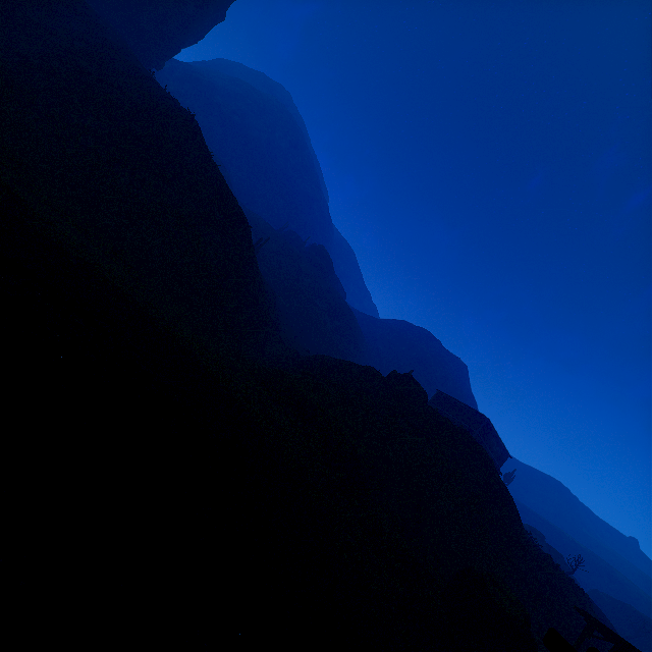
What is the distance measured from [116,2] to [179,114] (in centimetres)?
2603

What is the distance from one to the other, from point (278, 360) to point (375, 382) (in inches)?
397

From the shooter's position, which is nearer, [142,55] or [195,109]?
[142,55]

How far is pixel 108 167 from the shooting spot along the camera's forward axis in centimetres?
2103

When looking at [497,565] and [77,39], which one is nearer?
[497,565]

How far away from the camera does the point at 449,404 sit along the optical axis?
43969 millimetres

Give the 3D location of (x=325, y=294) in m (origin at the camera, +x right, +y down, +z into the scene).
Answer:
(-0.10, -6.04, 63.41)

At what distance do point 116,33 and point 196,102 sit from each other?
46683mm

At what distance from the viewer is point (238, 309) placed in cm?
2805

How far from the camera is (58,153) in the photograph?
19.0m

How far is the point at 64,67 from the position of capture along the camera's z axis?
2305cm

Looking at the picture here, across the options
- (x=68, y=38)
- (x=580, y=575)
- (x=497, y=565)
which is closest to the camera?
(x=497, y=565)

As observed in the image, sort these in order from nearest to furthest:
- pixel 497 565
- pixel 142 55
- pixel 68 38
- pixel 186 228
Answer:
pixel 497 565, pixel 186 228, pixel 68 38, pixel 142 55

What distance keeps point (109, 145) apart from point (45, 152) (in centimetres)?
415

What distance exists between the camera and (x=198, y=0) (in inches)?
1818

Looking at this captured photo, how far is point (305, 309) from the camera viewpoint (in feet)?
191

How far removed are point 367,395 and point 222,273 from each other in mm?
15272

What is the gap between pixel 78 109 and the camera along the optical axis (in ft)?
70.4

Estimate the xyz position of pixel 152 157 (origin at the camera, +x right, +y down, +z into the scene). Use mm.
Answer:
(-12879, -12501, 24172)

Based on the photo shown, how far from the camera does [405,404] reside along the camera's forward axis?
26438 mm

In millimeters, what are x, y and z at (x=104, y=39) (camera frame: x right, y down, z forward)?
(-20847, -26982, 30672)

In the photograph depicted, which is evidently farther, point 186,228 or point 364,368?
point 364,368

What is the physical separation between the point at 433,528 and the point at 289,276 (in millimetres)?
48043
